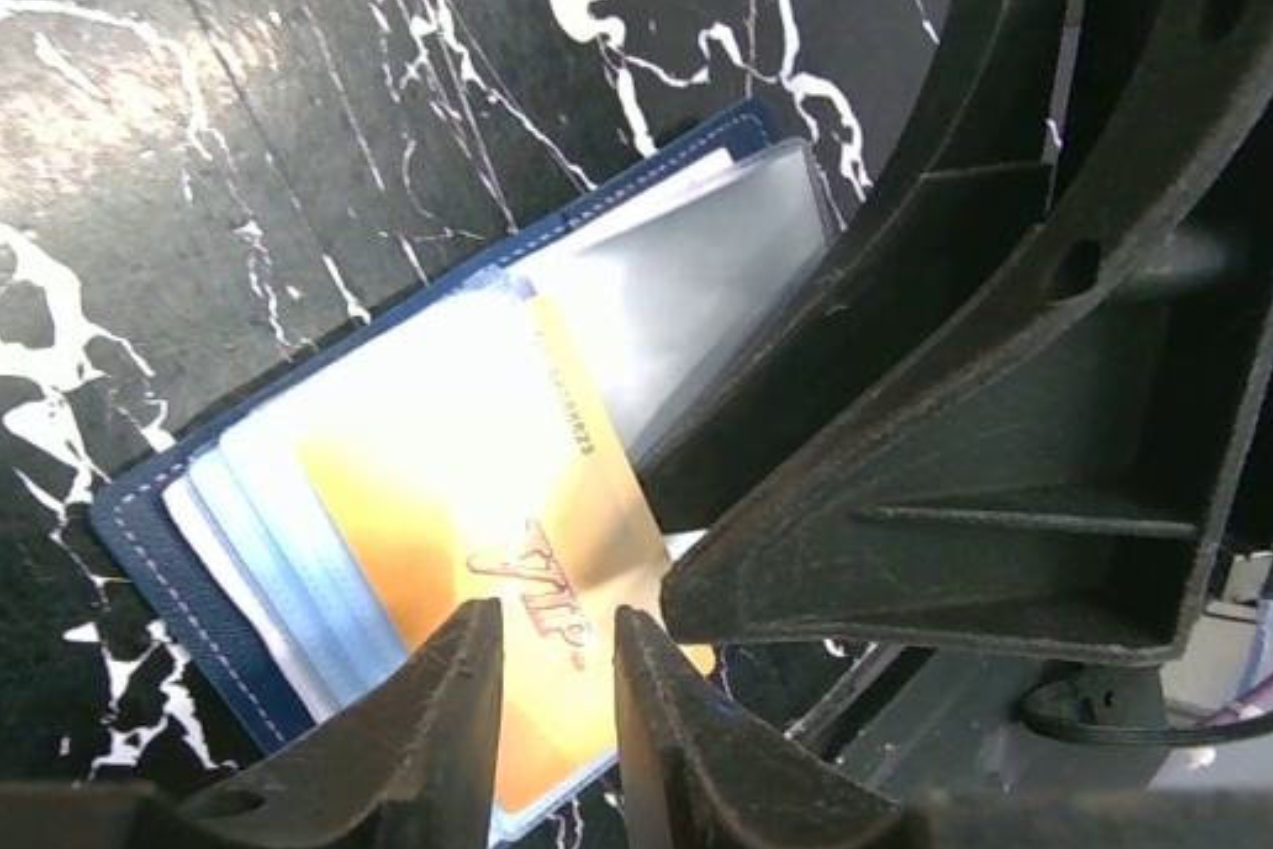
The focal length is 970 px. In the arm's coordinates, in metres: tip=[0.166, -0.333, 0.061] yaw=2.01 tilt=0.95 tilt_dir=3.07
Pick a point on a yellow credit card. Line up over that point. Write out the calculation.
Yellow credit card: pixel (477, 480)
Going straight down, the gripper lands at: (453, 598)
Offset right in the image ~ 0.004 m
Offset up in the image ~ 0.021 m
Image right, in the arm's axes = (cos(yaw), sin(yaw)) = (cos(2.01), sin(2.01)) = (-0.425, 0.905)
Image up, in the arm's axes = (-sin(yaw), cos(yaw)) = (-0.905, -0.425)
Move = offset right * image right + offset up * image up = 0.004 * (-0.425, 0.905) + 0.021 * (-0.905, -0.425) = (-0.021, -0.005) m
New position = tip + move = (0.166, -0.333) + (-0.021, -0.005) = (0.145, -0.338) m
Length of the move = sqrt((-0.021)**2 + (-0.005)**2) = 0.022 m
Lined up before the move (within 0.02 m)? 0.022 >= 0.02, so no
